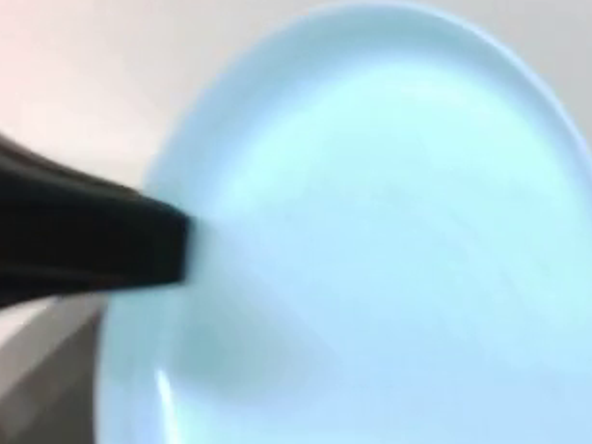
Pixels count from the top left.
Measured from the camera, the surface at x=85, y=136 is 99.2 centimetres away.
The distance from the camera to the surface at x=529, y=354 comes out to 27.1 centimetres.
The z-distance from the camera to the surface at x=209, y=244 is 36.9 centimetres.
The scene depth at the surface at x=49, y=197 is 32.9 centimetres.
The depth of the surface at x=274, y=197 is 35.1 centimetres.
